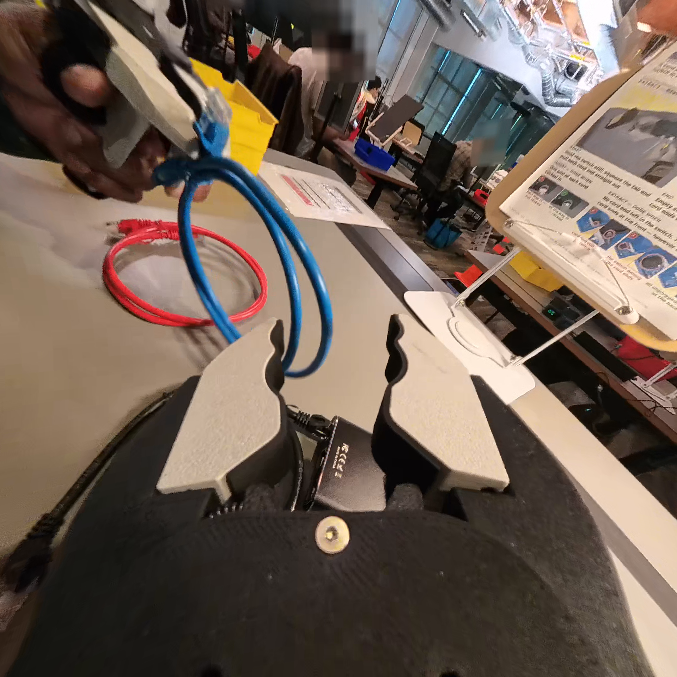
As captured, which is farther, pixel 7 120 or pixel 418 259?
pixel 418 259

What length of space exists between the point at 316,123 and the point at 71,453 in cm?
233.0

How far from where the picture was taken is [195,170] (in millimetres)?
159

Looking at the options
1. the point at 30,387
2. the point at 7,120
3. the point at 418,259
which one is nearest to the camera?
the point at 30,387

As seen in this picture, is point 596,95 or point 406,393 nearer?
point 406,393

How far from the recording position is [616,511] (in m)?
0.342

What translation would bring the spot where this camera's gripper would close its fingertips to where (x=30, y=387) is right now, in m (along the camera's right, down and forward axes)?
(-0.187, 0.039, 0.029)

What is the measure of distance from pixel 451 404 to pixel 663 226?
461 millimetres

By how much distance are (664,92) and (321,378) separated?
21.45 inches

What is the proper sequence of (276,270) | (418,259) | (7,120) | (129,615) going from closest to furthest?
(129,615), (7,120), (276,270), (418,259)

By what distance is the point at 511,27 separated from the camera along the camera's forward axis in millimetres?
4935

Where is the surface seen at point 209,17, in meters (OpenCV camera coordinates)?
(-1.316, -3.266, 2.893)

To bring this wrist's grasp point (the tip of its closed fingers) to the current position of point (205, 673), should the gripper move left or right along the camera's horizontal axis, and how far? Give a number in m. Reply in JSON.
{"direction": "left", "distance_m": 0.016}

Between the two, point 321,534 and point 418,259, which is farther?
point 418,259

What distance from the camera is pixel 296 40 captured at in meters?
2.856

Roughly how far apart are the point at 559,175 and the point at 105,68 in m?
0.520

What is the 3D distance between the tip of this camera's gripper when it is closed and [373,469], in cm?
12.8

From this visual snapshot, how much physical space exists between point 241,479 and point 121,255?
0.302m

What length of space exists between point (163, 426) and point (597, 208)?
0.533 meters

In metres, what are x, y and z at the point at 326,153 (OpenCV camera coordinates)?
(-0.098, -1.488, 2.285)

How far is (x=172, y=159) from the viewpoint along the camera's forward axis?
165mm

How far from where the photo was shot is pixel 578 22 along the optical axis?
426.6 centimetres

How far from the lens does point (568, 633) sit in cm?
4.0

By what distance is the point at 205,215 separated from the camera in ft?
1.252

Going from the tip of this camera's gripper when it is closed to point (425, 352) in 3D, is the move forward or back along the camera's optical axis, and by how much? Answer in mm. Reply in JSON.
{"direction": "back", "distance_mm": 42}

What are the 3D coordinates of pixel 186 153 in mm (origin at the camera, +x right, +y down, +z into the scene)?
(-81, -99, 152)

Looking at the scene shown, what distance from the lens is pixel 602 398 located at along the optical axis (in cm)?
126.2
